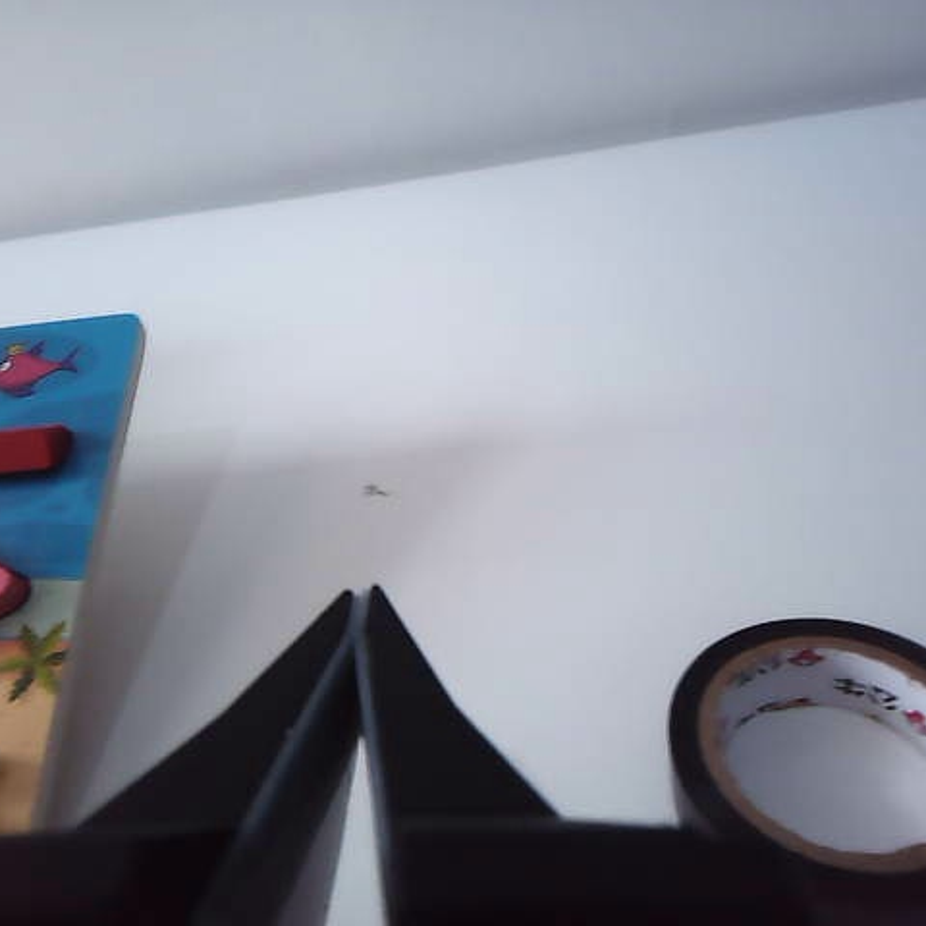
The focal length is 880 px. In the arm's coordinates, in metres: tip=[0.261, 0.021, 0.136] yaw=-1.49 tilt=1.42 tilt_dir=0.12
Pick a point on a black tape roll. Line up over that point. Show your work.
Black tape roll: pixel (844, 762)
Spot straight below the gripper: (434, 900)
Offset right in the picture ≈ 0.089 m
Offset up in the picture ≈ 0.022 m
Picture right, in the arm's axes = (cos(yaw), sin(yaw)) = (cos(-1.49), sin(-1.49)) = (0.081, -0.997)
Picture up, in the arm's axes = (-sin(yaw), cos(yaw)) = (0.997, 0.081)
Move = offset right · picture right + offset up · picture up = 0.089 · (0.081, -0.997) + 0.022 · (0.997, 0.081) = (0.029, -0.087) m
New position = tip + move = (0.261, 0.021) + (0.029, -0.087) = (0.290, -0.066) m
Length of the move = √(0.029² + (-0.087)²) = 0.092 m
Lined up already (within 0.02 m)? 0.092 ≥ 0.02, so no
